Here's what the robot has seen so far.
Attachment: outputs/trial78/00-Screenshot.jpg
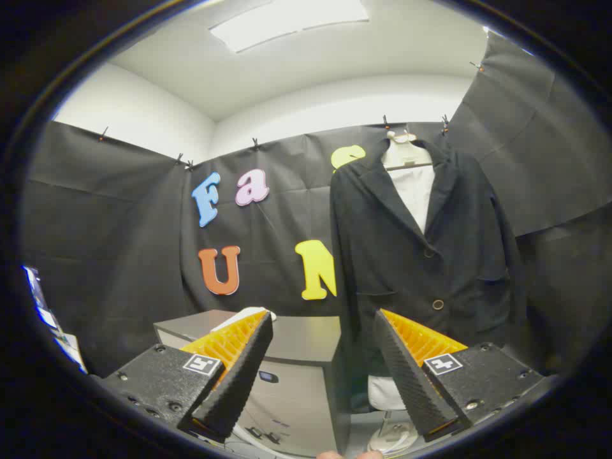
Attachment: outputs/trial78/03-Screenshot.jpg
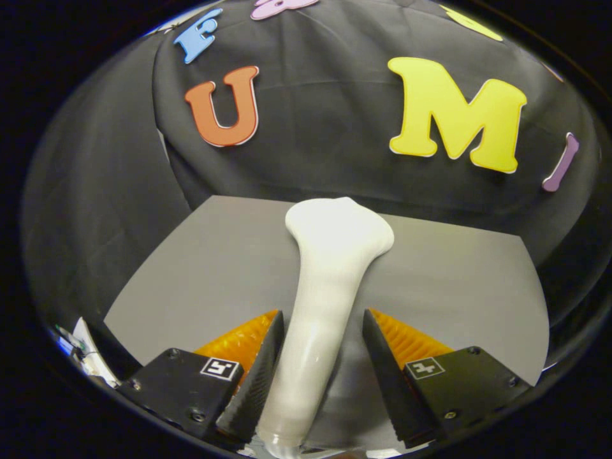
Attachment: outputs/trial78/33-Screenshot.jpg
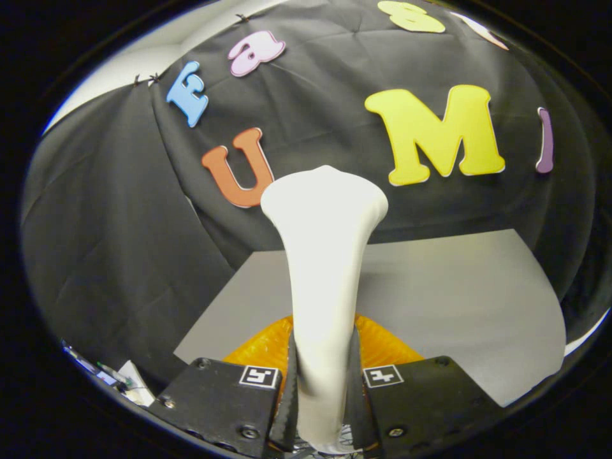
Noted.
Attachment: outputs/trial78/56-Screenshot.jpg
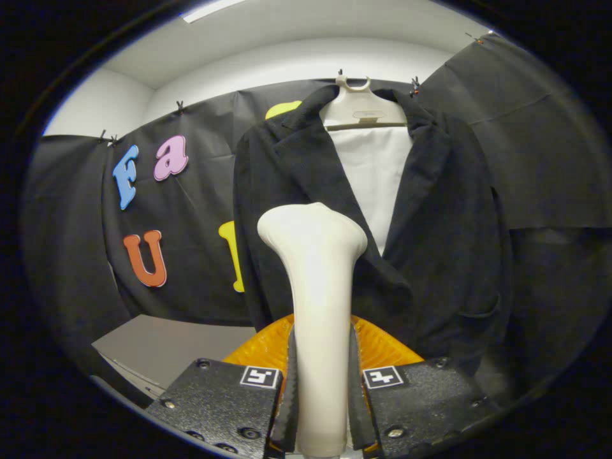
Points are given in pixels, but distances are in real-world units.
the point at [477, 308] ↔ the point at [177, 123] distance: 127.1 cm
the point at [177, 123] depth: 71.4 cm
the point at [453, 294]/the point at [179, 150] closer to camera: The point at [453, 294]
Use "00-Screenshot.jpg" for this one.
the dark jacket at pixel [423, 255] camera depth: 39.5 cm
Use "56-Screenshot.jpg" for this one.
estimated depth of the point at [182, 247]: 75.9 cm
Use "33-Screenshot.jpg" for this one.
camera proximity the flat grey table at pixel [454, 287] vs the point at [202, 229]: The flat grey table at pixel [454, 287]
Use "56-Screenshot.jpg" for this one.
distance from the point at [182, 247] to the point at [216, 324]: 42.7 cm
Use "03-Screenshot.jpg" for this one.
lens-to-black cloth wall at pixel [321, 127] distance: 46.1 cm
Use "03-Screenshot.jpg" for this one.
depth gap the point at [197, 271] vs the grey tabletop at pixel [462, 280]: 5.2 cm
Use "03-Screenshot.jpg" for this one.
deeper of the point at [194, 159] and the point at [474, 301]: The point at [194, 159]
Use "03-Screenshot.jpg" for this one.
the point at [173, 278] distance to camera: 21.9 cm
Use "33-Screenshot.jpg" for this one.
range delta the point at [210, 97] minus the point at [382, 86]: 13.5 cm
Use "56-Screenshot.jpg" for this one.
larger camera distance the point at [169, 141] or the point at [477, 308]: The point at [169, 141]
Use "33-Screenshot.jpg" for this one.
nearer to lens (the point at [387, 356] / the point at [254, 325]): The point at [387, 356]
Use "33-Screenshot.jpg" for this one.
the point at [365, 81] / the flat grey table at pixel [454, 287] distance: 57.3 cm
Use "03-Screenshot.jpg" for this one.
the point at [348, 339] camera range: 15.1 cm
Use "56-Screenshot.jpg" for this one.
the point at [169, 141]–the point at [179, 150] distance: 11.0 cm
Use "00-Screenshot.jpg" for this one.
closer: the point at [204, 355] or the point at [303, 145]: The point at [204, 355]
